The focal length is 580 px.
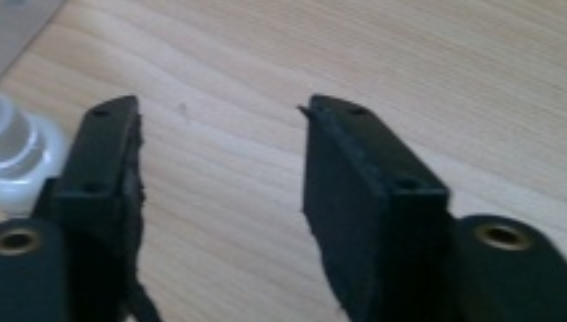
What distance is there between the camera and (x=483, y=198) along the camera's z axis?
21.8 cm

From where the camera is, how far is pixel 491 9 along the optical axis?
0.837 ft

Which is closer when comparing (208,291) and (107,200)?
(107,200)

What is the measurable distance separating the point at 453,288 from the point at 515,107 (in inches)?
6.99

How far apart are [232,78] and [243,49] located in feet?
0.050

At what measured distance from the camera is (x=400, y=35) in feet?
0.815

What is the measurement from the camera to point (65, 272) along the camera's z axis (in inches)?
2.48

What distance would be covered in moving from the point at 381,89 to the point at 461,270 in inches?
6.73

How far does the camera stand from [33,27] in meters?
0.238

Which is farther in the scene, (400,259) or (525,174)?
(525,174)

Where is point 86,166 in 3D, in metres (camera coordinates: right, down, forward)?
(-0.027, 0.001, 0.078)

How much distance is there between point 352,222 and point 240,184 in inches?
5.25

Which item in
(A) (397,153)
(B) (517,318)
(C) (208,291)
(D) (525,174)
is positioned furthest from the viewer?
(D) (525,174)

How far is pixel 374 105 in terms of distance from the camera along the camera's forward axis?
23.3cm

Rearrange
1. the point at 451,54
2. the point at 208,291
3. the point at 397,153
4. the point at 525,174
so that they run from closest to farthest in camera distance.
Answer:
the point at 397,153
the point at 208,291
the point at 525,174
the point at 451,54

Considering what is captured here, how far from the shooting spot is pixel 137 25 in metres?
0.247

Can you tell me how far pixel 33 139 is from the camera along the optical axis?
0.154 metres

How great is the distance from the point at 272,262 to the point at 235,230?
0.017m

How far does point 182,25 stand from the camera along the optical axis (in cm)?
24.8

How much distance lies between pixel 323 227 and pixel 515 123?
0.158m

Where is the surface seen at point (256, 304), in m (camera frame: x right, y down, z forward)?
(-0.010, 0.047, 0.198)

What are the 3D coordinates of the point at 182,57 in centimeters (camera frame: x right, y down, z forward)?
(-4.3, -4.4, 24.0)
